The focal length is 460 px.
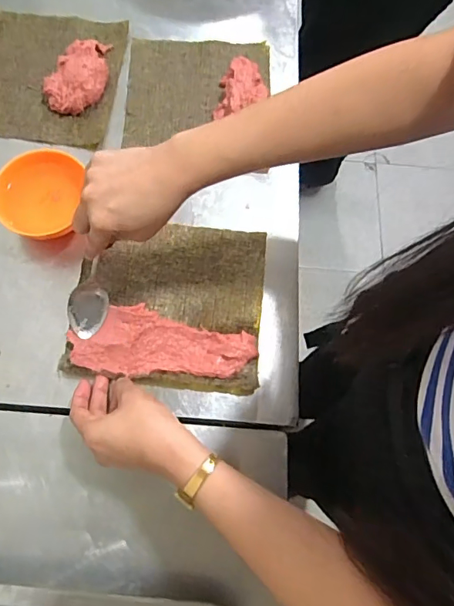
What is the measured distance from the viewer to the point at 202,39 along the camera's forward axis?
614 millimetres

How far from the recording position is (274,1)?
25.48 inches

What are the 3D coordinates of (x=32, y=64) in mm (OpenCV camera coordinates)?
(-263, -321, 577)

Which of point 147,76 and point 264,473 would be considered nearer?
point 264,473

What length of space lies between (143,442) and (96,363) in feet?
0.399

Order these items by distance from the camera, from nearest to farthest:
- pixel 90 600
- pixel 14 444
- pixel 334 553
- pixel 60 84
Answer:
pixel 334 553 < pixel 90 600 < pixel 14 444 < pixel 60 84

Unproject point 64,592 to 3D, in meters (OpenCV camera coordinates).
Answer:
(-0.133, 0.231, 0.370)

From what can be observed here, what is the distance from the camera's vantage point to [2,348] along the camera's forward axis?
0.463 metres

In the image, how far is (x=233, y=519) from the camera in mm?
326

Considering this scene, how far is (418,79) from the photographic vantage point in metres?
0.315

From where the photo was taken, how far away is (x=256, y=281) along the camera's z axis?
1.647 feet

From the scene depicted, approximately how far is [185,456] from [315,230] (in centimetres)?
121.5

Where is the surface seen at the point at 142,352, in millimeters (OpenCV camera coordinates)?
(-88, 48, 461)

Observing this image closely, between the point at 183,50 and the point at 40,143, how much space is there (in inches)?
9.08

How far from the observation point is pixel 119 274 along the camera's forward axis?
49.7 centimetres

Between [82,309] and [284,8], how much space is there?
0.520 meters

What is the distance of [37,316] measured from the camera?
47.7 cm

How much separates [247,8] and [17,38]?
0.322 metres

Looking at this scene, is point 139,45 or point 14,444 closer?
point 14,444

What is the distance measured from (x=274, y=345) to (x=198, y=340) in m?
0.080

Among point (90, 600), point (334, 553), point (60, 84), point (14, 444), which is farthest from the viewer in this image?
point (60, 84)

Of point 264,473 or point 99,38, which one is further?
point 99,38

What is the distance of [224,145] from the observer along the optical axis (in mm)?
350
